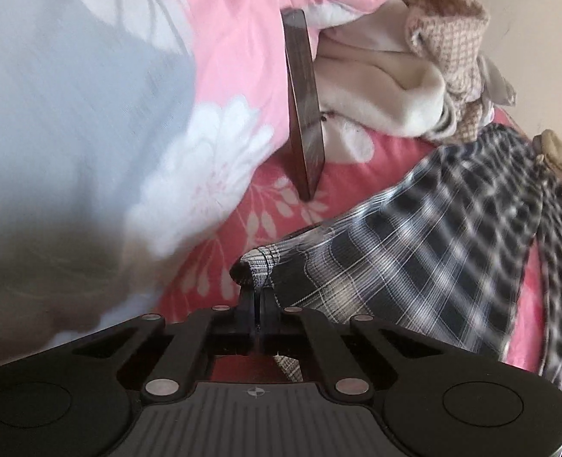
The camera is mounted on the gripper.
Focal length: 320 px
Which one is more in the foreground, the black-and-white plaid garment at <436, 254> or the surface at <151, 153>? the surface at <151, 153>
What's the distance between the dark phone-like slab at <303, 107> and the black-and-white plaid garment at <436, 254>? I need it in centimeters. 20.0 centimeters
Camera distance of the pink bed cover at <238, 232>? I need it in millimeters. 230 millimeters
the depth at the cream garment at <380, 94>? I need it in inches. 13.5 inches
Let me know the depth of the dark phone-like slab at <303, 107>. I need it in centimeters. 24.1 centimeters
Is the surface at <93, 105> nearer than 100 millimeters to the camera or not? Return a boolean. true
